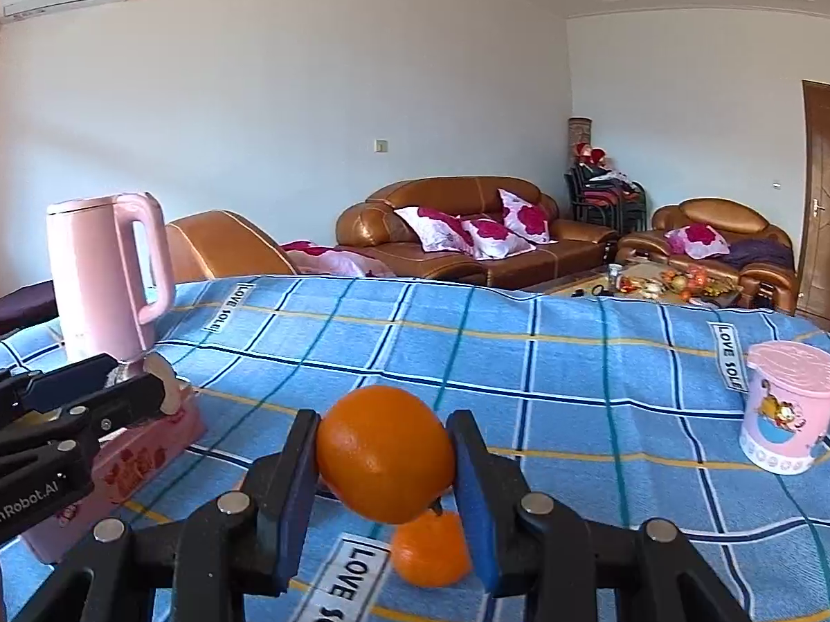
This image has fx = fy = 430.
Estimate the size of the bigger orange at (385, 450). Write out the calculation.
Physical size ≈ 3.3 cm
Endpoints: (337, 497), (430, 409)
Apparent size = √((430 − 337)² + (497 − 409)²) = 128 px
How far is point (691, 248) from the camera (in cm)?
252.2
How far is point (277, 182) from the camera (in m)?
2.506
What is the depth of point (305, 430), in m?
0.102
